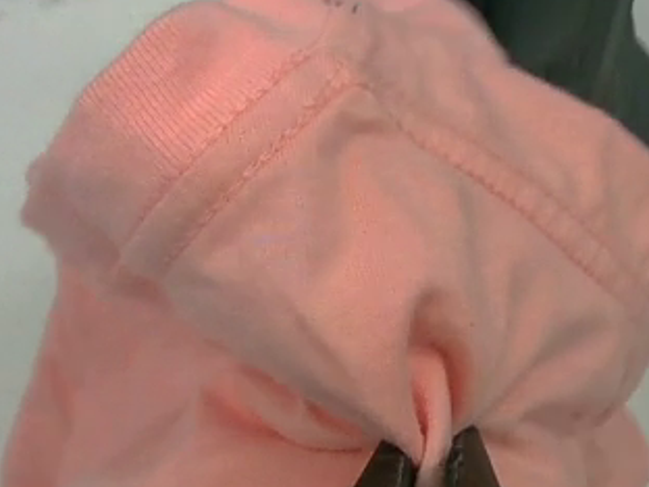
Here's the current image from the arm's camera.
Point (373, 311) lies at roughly 12.1 centimeters from the camera.
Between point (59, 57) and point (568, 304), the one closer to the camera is point (568, 304).
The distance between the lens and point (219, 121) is 12.2 centimeters.
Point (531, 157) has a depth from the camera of 14.4 centimeters.
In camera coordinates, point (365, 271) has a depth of 12.3 centimeters.
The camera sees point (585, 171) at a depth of 15.0 centimeters.
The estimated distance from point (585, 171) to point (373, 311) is 5.6 centimeters.
